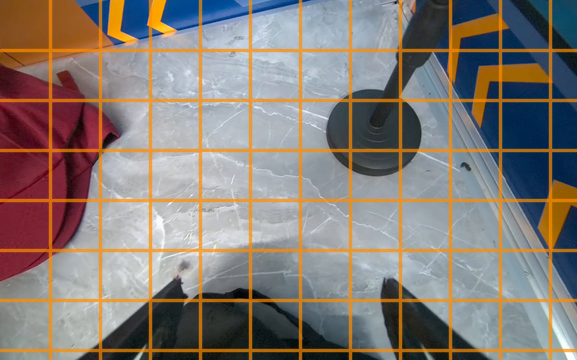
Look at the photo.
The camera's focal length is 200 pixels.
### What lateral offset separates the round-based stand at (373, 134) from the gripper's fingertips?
Estimate: 110 millimetres right.

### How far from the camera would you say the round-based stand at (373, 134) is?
About 248 millimetres from the camera.

